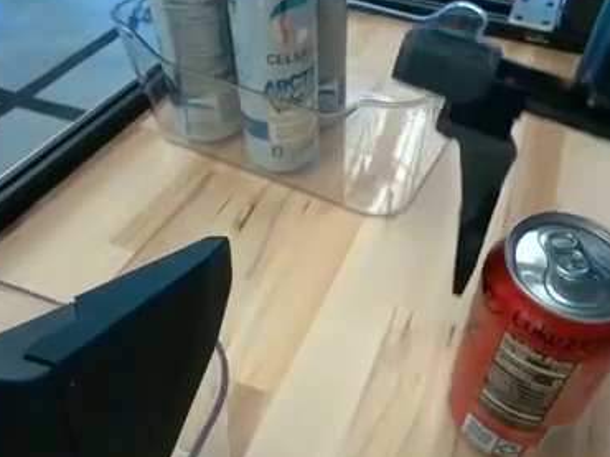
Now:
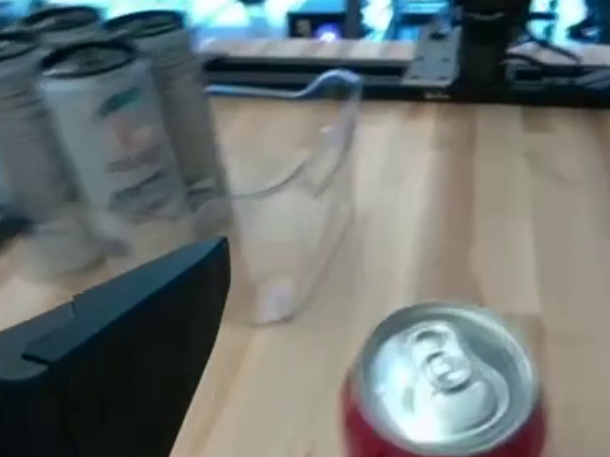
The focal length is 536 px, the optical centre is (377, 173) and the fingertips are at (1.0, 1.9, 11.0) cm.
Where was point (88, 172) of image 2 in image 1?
[250, 60]
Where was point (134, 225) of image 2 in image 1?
[275, 111]
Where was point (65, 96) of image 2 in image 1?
out of view
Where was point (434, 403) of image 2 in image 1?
[563, 281]
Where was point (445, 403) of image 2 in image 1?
[570, 283]
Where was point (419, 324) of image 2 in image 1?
[550, 226]
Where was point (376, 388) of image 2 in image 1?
[518, 265]
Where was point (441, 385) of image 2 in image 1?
[568, 270]
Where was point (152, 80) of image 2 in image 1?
out of view
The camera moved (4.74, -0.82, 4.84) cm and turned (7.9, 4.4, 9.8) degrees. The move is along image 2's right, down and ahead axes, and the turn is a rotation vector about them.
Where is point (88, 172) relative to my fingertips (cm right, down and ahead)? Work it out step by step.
Match in image 1: (250, 60)
Lens distortion: small
With the camera's turn undone = (250, 60) rotated by (-7.9, -4.4, -9.8) degrees = (197, 160)
Disparity in x = 197 − 88 = 109 px
Pixels from centre = 197 − 377 = -180 px
Depth = (focal length × move right − pixels from centre × move ahead) / disparity = (536 × 4.74 − (-180) × 4.84) / 109 = (2540.64 − (-871.2)) / 109 = 3411.84 / 109 = 31.3 cm
Right of the camera ≈ -17.1 cm
Down from the camera ≈ 0.0 cm
Offset = (right, down, depth) − fingertips = (-17.1, 0.0, 31.3) − (1.0, 1.9, 11.0) = (-18.1, -1.9, 20.3) cm
Would closing now pinch that exact spot? no
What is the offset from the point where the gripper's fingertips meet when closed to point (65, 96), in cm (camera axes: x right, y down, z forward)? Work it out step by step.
Match in image 1: out of view, so can't triangulate
Depth ≈ 28.0 cm
Right of the camera ≈ -16.5 cm
Down from the camera ≈ -4.1 cm
Offset = (right, down, depth) − fingertips = (-16.5, -4.1, 28.0) − (1.0, 1.9, 11.0) = (-17.5, -6.0, 17.0) cm
Would closing now pinch that exact spot? no
